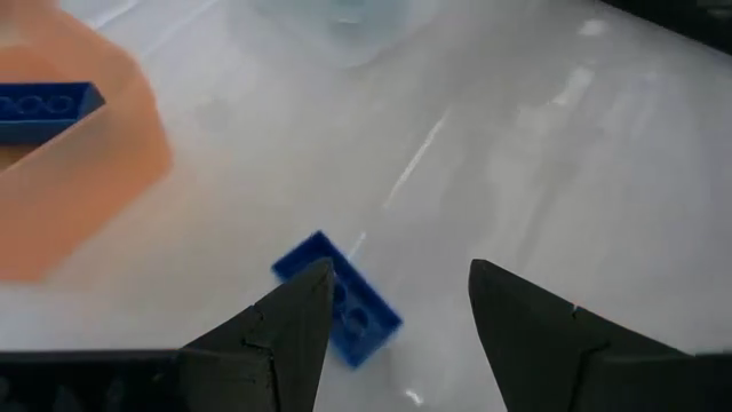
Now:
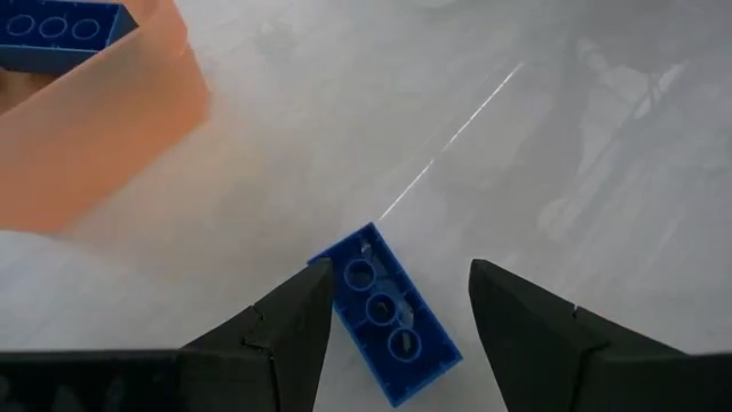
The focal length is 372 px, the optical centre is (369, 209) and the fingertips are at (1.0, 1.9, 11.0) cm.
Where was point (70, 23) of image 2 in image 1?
[44, 100]
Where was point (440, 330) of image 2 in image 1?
[386, 308]
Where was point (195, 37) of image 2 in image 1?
[159, 105]
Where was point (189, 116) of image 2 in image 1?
[155, 169]
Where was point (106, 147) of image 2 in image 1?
[87, 197]
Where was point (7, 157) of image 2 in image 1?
[9, 207]
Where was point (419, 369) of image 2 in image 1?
[371, 339]
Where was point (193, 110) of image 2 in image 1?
[158, 164]
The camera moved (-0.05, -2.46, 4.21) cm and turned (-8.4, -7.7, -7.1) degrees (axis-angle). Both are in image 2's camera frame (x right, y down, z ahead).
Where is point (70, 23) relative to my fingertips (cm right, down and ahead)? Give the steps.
Same point in image 1: (44, 100)
Lens distortion: small
With the camera's turn undone = (44, 100) rotated by (8.4, 7.7, 7.1) degrees = (125, 16)
Parallax in x = 125 − 70 = 55 px
Pixels from centre = 125 − 369 = -244 px
Depth = (focal length × move right − pixels from centre × move ahead) ÷ parallax = (372 × (-0.05) − (-244) × 4.21) ÷ 55 = (-18.6 − (-1027.24)) ÷ 55 = 1008.64 ÷ 55 = 18.3 cm
Right of the camera ≈ -14.9 cm
Down from the camera ≈ -9.2 cm
From the fingertips = (right, down, depth) − fingertips = (-14.9, -9.2, 18.3) − (1.0, 1.9, 11.0) = (-15.9, -11.1, 7.3) cm
Between the fingers? no
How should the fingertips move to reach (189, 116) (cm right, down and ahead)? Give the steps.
Same point in image 1: (155, 169)
Lens distortion: small
With the camera's turn undone = (155, 169) rotated by (8.4, 7.7, 7.1) degrees = (221, 94)
Parallax in x = 221 − 189 = 32 px
Pixels from centre = 221 − 369 = -148 px
Depth = (focal length × move right − pixels from centre × move ahead) ÷ parallax = (372 × (-0.05) − (-148) × 4.21) ÷ 32 = (-18.6 − (-623.08)) ÷ 32 = 604.48 ÷ 32 = 18.9 cm
Right of the camera = (x − centre x) × depth ÷ focal length = (189 − 369) × 18.9 ÷ 372 = -9.1 cm
Down from the camera = (y − centre y) × depth ÷ focal length = (116 − 209) × 18.9 ÷ 372 = -4.7 cm
From the fingertips = (right, down, depth) − fingertips = (-9.1, -4.7, 18.9) − (1.0, 1.9, 11.0) = (-10.1, -6.6, 7.9) cm
Between the fingers? no
